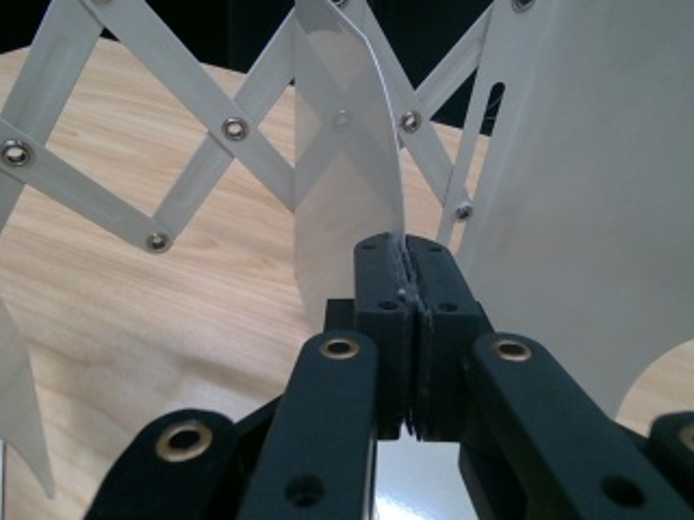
Prompt: Does the surface at [79, 414] lie farther from the camera than the surface at [176, 131]? Answer in JSON.
Response: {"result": false}

Prompt: Give me the range from the camera to the surface at [152, 280]. Use millimeters. Answer in JSON.
Response: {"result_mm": 253}

Prompt: How far does the camera sit from the surface at [126, 393], in millimeters? Answer in JSON.
Response: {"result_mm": 202}

Prompt: Could you check which is nearer to the camera, the surface at [178, 128] or the surface at [92, 336]? Answer in JSON.
Response: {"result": "surface at [92, 336]"}

Prompt: How far from the camera would you say the surface at [243, 339] is, in millimeters? Answer in JSON.
Response: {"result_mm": 228}

Prompt: Measure how far the surface at [178, 128] and the surface at [126, 393] are from each other. Use millimeters. Answer in JSON.
Response: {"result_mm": 242}

